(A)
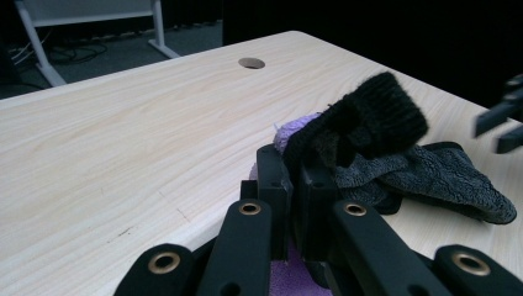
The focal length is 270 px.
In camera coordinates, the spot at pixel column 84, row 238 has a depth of 209 millimetres.
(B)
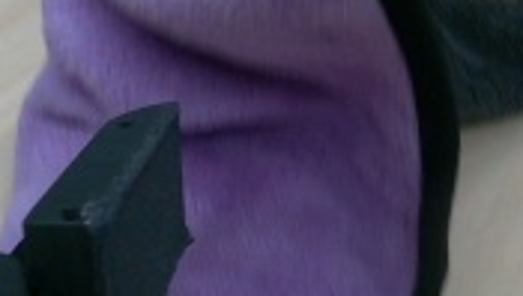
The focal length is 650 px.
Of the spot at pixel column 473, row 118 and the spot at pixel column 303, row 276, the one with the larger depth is the spot at pixel column 473, row 118.
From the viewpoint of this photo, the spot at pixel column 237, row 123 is 199 millimetres away.
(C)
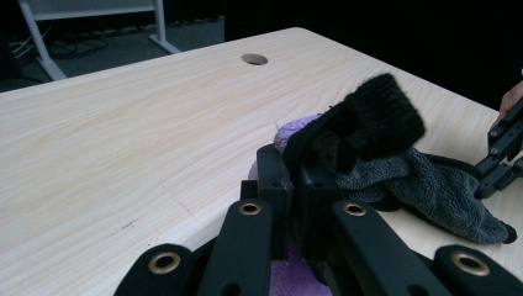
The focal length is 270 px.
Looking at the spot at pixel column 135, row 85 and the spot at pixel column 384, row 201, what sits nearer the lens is the spot at pixel column 384, row 201.
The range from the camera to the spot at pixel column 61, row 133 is 285 millimetres.
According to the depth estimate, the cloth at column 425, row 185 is 246 millimetres from the camera.
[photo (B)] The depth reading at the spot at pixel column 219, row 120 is 198 millimetres.
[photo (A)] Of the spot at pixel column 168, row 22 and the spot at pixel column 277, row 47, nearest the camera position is the spot at pixel column 277, row 47.
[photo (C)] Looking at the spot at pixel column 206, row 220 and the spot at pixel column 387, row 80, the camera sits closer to the spot at pixel column 387, row 80.
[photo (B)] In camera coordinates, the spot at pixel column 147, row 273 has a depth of 84 millimetres.
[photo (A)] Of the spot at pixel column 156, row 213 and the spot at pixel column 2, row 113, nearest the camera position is the spot at pixel column 156, row 213.
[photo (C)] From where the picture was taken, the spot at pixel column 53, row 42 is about 1815 millimetres away.
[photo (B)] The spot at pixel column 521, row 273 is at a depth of 217 millimetres.
